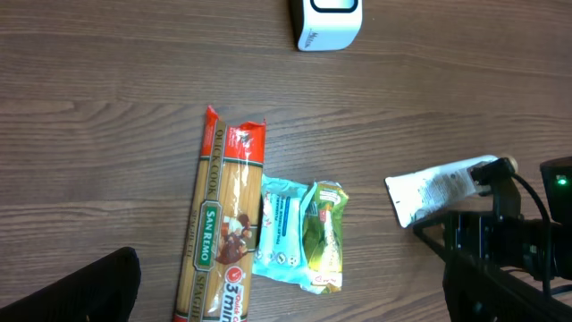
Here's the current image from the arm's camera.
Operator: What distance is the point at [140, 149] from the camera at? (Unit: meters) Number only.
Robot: 0.365
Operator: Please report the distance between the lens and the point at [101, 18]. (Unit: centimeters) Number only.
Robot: 37.8
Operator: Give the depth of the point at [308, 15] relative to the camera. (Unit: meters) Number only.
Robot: 0.389
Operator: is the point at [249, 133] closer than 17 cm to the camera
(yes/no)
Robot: No.
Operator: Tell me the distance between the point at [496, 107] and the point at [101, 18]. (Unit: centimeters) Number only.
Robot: 65.6
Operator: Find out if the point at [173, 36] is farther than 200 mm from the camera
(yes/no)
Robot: Yes.
